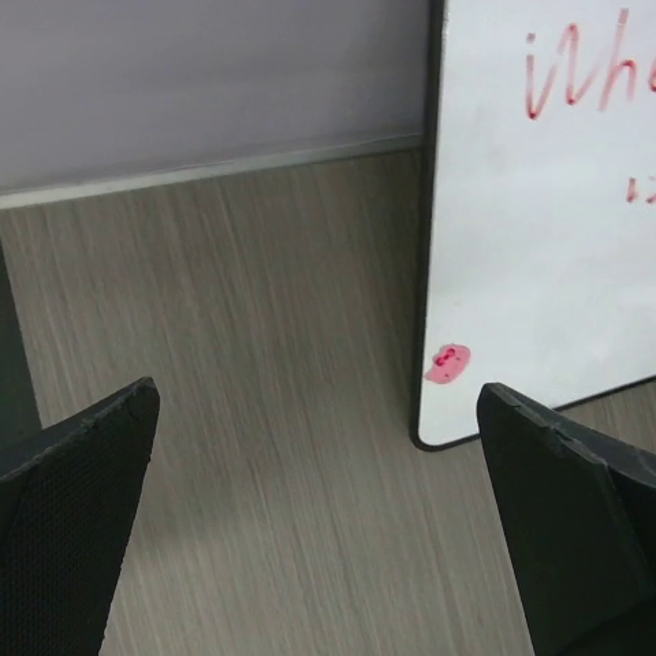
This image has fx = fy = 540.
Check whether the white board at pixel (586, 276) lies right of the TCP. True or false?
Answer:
True.
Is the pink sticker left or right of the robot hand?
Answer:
Right.
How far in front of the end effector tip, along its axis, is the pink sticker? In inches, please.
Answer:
4.0 inches.
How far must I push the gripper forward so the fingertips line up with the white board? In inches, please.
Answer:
5.5 inches.
